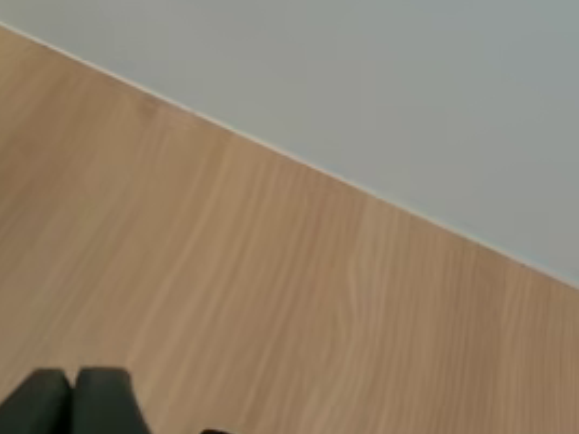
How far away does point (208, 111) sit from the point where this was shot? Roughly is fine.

18 inches

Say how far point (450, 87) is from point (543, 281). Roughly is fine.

5 inches

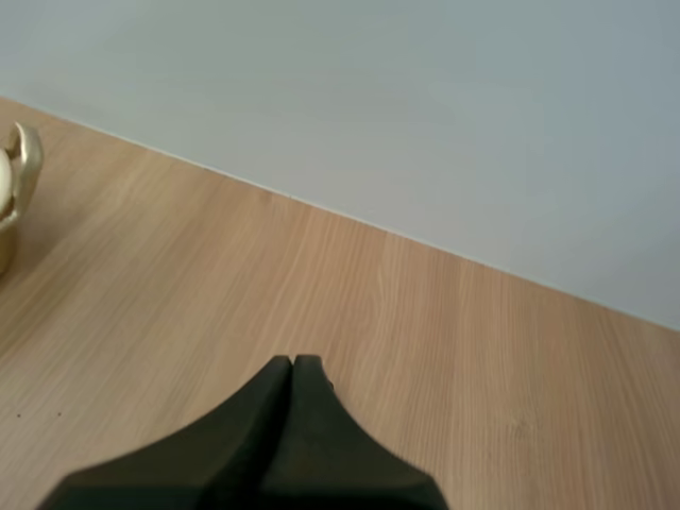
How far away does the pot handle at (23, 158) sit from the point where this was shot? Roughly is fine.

10 inches

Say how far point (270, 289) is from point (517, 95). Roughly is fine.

10 inches

